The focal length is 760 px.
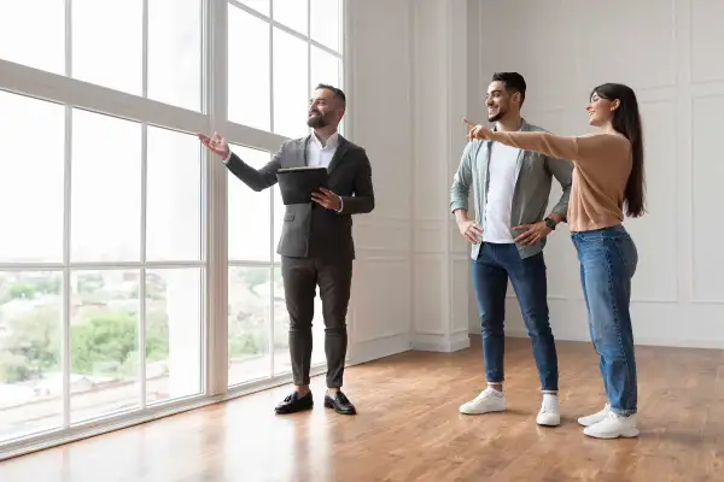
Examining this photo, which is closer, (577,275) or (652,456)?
(652,456)

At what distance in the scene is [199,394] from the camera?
11.1 feet

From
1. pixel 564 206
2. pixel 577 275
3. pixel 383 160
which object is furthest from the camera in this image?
pixel 577 275

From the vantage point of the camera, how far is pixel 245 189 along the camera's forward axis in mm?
3730

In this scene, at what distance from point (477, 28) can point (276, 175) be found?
12.7 feet

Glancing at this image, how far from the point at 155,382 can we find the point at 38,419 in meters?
0.59

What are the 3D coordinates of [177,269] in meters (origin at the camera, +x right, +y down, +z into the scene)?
(-0.79, 0.12, 3.26)

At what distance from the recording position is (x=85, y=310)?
279 cm

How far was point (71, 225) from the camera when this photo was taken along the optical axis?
275 centimetres

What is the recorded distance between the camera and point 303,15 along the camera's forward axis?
14.1 ft

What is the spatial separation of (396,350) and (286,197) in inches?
94.1

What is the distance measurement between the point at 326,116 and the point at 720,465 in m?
1.95

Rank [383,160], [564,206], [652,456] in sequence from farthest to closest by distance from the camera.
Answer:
[383,160] > [564,206] > [652,456]

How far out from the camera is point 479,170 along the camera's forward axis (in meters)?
3.12

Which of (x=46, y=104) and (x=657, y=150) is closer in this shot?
(x=46, y=104)

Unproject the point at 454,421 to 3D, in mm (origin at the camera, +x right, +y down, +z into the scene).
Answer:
(369, 722, 3027)

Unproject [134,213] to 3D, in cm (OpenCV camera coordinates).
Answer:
(-91, -11, 304)

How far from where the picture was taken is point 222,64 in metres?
3.52

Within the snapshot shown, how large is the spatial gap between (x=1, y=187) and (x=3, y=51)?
1.48ft

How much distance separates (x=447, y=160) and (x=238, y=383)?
8.38ft

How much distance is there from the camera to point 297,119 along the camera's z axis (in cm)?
421

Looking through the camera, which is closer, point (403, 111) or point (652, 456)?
point (652, 456)

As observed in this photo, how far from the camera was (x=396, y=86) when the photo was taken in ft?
17.5
